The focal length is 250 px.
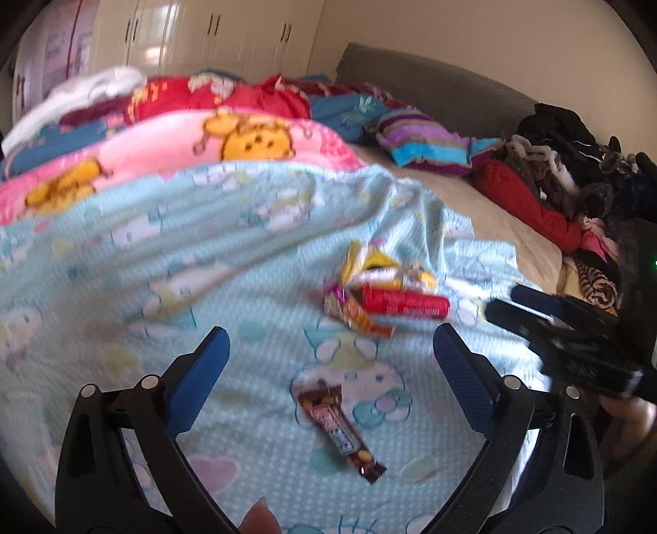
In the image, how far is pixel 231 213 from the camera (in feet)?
1.057

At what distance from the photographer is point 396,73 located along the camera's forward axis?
56.79 inches

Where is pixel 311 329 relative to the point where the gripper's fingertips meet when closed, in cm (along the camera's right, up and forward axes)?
(-1.4, -2.4, 8.4)

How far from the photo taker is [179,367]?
0.238 feet

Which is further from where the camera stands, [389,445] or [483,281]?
[483,281]

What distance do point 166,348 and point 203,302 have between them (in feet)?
0.167

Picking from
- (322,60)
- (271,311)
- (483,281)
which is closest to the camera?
(271,311)

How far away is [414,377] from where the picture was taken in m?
0.198

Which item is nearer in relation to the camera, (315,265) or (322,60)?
(315,265)

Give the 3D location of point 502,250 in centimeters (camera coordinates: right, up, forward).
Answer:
(30.2, 2.0, 36.3)

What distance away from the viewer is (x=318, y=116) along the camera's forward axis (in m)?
0.704

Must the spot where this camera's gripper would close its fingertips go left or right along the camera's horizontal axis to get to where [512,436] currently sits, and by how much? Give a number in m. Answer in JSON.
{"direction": "right", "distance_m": 0.048}

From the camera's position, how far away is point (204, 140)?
379 mm

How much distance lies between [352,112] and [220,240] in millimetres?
745

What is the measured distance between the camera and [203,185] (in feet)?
1.153

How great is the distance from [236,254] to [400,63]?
1976 millimetres

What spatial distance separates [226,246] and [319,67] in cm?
289.1

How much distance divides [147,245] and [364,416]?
277mm

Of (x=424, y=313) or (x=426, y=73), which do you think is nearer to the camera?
(x=424, y=313)

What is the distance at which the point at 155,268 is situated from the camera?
21.1 centimetres

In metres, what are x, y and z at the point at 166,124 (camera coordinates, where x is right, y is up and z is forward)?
(-0.299, 0.253, 0.344)

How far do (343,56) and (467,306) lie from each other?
7.779ft

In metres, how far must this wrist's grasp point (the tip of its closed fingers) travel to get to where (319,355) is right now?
0.082

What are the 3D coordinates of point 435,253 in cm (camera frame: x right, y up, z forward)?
(15.5, 1.2, 34.4)

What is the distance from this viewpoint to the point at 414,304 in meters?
0.235

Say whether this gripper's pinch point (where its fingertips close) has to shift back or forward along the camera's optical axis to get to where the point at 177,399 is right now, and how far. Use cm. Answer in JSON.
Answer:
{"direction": "back", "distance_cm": 7.0}

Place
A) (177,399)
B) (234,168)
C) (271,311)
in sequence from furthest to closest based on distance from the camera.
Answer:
(234,168) > (271,311) > (177,399)
